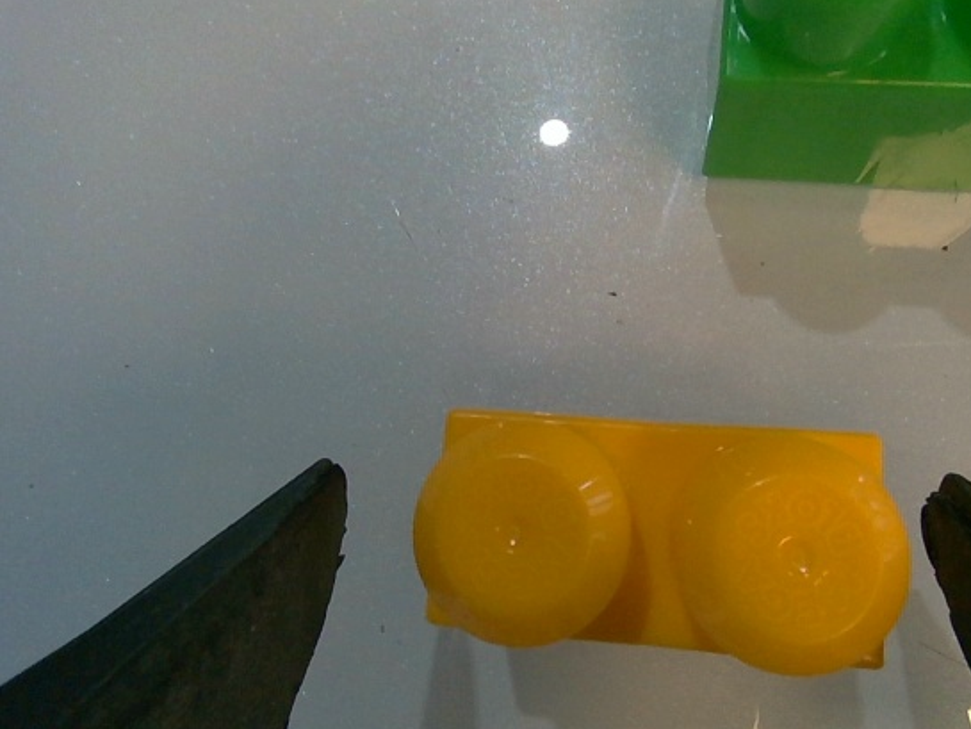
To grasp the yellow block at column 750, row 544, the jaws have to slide right.
